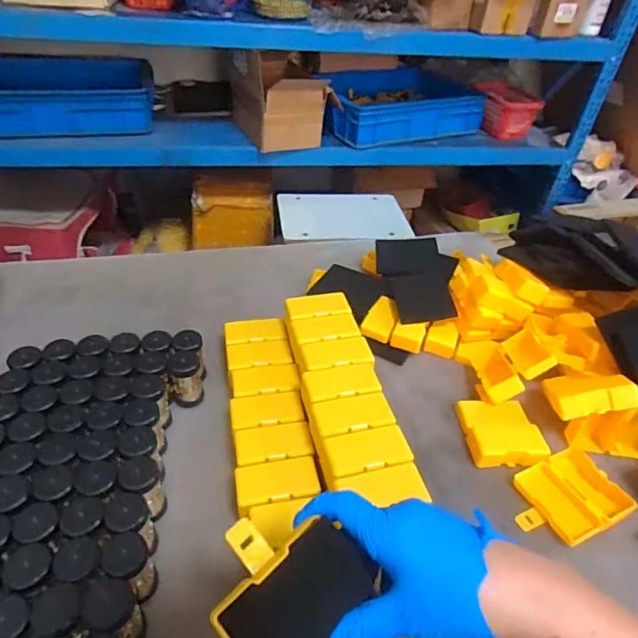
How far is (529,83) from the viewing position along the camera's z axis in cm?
145.8

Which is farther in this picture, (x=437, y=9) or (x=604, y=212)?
(x=604, y=212)

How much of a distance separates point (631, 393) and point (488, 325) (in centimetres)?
20.1

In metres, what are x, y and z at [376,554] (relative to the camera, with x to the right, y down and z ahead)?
(0.033, 0.132, 0.264)

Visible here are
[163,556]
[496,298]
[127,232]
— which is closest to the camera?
[163,556]

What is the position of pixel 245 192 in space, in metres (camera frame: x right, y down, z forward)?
(-0.221, -0.382, 1.414)

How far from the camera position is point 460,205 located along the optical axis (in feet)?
5.760

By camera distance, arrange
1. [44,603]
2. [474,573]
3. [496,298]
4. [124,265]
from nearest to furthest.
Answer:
[474,573], [44,603], [496,298], [124,265]

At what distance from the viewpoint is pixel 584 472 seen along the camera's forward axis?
1.715 ft

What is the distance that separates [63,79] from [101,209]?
45.6cm

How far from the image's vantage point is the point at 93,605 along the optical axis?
35.2cm

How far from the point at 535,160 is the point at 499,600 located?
1.489m

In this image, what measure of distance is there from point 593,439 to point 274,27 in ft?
3.739

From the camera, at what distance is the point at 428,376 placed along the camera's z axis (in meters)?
0.632

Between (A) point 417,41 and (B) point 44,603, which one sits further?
(A) point 417,41

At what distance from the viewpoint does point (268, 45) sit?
1.187 meters

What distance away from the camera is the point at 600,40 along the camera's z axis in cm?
124.5

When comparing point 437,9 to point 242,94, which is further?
point 242,94

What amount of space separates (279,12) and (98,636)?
1248 millimetres

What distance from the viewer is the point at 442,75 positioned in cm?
141.7

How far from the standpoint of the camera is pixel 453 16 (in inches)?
46.38

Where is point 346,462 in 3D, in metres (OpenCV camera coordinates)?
(0.025, 0.133, 0.434)

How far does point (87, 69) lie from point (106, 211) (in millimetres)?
479
